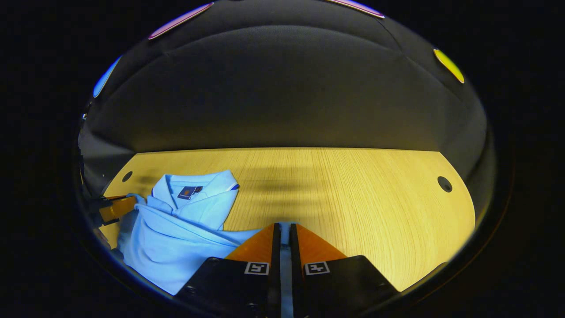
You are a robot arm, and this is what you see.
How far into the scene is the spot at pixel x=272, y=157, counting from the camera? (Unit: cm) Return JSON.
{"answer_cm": 24.7}

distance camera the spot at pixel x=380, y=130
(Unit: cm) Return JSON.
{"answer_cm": 20.9}

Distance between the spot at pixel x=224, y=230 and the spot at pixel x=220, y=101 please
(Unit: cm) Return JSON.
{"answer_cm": 20.9}

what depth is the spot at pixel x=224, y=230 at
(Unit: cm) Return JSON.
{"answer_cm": 14.9}

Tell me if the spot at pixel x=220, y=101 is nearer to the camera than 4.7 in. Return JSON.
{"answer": false}

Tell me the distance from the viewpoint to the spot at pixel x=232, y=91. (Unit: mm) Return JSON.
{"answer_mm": 172}

